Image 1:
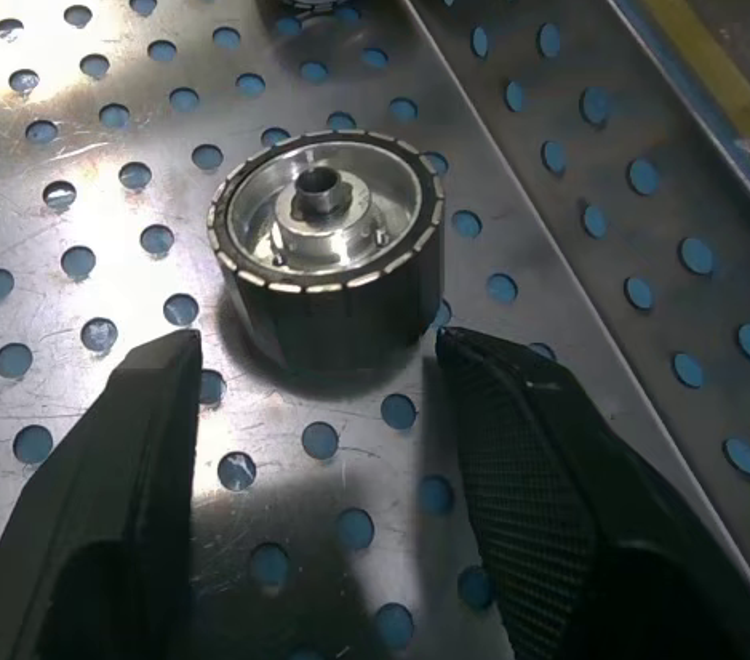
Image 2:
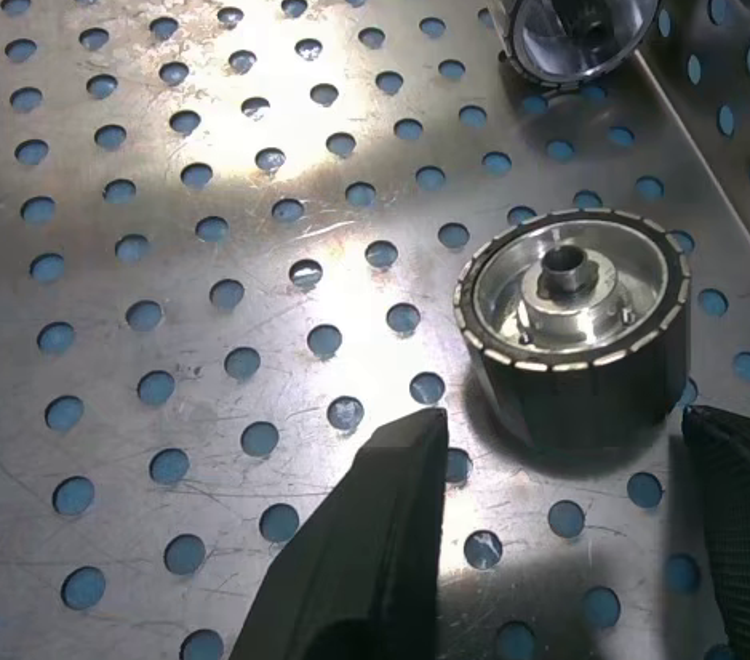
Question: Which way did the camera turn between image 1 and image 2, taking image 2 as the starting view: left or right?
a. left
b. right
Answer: b.

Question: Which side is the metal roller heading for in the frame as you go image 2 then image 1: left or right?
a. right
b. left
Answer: b.

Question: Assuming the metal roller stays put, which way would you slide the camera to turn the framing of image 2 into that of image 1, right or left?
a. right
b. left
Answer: a.

